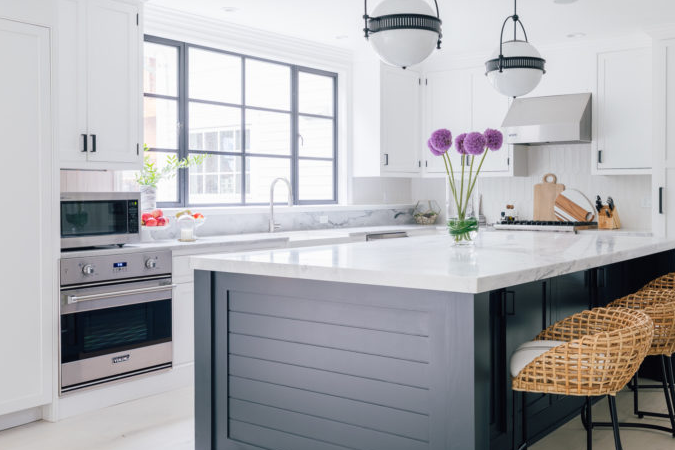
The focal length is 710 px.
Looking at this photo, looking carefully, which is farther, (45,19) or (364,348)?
(45,19)

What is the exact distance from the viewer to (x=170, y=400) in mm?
4184

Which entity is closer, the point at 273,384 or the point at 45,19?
the point at 273,384

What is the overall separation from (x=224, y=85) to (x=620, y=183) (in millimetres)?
3507

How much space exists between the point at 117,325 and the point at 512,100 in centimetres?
398

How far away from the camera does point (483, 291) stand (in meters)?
2.26

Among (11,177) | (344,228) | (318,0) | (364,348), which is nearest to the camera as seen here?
(364,348)

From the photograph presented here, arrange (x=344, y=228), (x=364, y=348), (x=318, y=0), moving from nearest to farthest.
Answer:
(x=364, y=348), (x=318, y=0), (x=344, y=228)

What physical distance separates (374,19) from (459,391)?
1.60m

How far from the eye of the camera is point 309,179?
643 cm

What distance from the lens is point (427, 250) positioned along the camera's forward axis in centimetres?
329

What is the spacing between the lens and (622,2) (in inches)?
185

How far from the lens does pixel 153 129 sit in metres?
5.18

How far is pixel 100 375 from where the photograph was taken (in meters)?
4.03

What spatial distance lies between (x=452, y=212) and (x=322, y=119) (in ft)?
4.88

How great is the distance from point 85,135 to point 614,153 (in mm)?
4144

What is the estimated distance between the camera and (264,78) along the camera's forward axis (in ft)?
19.6

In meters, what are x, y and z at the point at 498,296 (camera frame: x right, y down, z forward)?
(0.62, 0.28, 2.70)

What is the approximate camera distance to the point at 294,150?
623 centimetres

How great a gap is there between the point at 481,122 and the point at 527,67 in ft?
9.02

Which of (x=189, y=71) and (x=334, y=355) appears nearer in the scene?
(x=334, y=355)

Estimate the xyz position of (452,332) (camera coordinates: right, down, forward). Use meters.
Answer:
(0.39, 0.36, 2.37)

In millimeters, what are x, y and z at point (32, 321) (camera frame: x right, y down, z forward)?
(-1563, 494, 3769)
